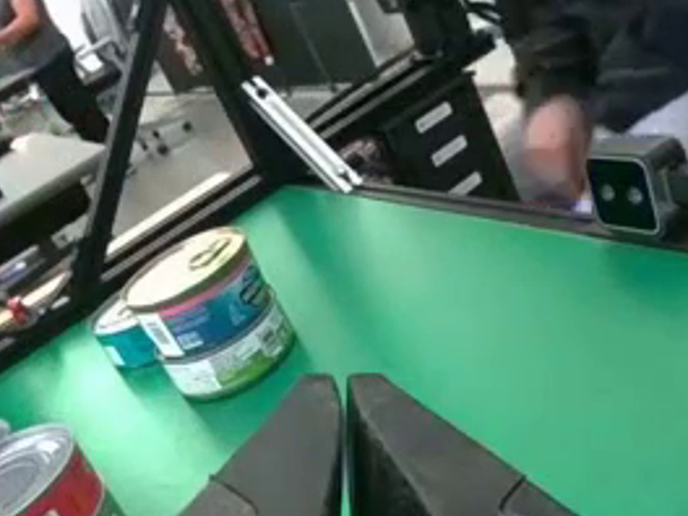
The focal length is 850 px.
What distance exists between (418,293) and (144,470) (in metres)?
0.183

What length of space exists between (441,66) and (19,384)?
54.0 centimetres

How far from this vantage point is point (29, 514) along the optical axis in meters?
0.356

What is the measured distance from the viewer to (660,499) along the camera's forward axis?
11.90 inches

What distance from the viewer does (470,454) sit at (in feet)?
0.265

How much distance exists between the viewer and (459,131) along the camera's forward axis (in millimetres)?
949

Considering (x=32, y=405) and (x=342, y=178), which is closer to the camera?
(x=32, y=405)

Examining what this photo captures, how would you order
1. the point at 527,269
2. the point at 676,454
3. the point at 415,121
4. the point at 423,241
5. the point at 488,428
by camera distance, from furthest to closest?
1. the point at 415,121
2. the point at 423,241
3. the point at 527,269
4. the point at 488,428
5. the point at 676,454

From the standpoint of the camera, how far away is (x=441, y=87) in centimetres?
92.1

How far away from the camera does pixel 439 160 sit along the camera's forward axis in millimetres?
930

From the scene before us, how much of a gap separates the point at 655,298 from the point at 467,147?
0.576 m

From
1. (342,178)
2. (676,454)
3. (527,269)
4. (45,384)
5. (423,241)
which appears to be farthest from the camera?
(342,178)

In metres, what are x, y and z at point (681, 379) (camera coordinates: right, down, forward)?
(0.133, 0.048, 0.348)

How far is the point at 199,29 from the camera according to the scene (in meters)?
0.754

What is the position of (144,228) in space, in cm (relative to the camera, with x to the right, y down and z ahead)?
(-19.0, -2.8, 79.0)

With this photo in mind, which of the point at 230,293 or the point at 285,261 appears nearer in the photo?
the point at 230,293

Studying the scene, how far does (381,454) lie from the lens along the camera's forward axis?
83 millimetres

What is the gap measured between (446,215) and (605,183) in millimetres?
125

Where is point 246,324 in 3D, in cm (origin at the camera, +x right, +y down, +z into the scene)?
(-5.7, 3.8, 48.6)

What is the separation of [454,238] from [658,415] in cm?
21.5

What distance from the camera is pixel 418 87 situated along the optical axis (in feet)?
2.946

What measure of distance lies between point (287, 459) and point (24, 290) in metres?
0.753

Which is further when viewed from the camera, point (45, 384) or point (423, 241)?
point (45, 384)
